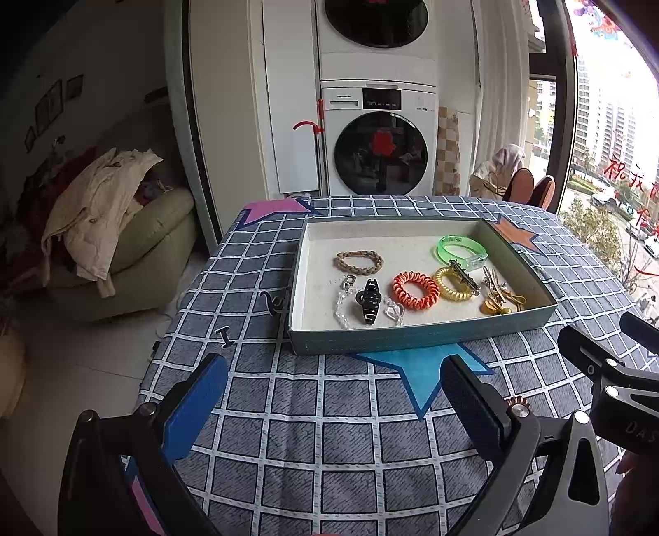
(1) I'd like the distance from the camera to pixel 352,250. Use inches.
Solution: 13.7 in, roughly.
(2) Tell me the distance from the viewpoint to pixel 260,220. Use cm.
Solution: Roughly 46.1 cm.
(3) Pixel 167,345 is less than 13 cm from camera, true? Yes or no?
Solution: No.
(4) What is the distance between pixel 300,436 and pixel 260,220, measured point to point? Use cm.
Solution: About 39.3 cm.
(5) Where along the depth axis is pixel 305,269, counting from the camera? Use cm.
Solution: The camera is 32.2 cm from pixel 305,269.
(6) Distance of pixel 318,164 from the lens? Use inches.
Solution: The depth is 40.7 in.
